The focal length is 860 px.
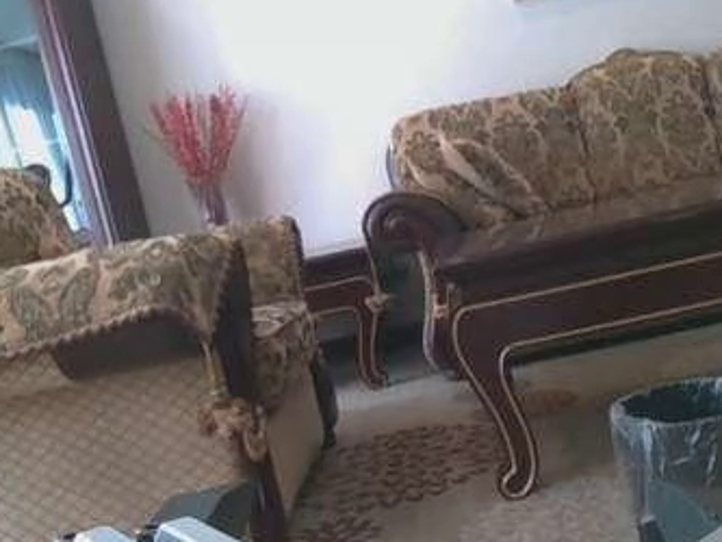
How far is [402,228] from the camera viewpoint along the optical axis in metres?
2.85

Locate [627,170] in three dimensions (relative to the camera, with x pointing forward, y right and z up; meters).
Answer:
(3.315, 1.048, 0.395)

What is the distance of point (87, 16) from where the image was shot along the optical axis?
12.124 ft

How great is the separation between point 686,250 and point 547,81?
2163 mm

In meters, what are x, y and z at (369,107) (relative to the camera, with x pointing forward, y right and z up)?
(3.727, 0.041, 0.706)

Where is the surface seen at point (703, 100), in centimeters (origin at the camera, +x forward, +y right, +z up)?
(332.3, 135.5, 67.3)

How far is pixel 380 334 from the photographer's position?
300.3 centimetres

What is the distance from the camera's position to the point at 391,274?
10.452ft

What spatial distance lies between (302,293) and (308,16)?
181.9 cm

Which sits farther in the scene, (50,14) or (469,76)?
(469,76)

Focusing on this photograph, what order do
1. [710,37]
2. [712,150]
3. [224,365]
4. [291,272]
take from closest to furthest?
[224,365] < [291,272] < [712,150] < [710,37]

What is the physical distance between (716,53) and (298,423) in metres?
2.39

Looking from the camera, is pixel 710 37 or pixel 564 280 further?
pixel 710 37

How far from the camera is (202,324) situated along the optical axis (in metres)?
1.41

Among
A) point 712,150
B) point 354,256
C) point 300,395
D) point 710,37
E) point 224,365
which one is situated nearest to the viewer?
point 224,365

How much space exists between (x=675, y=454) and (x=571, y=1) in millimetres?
2860

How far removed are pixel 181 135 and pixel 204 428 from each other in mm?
2389

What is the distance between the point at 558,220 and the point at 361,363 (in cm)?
118.3

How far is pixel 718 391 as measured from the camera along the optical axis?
4.239 feet

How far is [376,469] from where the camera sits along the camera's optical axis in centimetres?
212.0

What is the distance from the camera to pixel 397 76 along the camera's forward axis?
370.5 centimetres

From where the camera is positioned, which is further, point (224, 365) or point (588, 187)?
point (588, 187)

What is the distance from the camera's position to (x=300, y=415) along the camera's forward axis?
2.07m
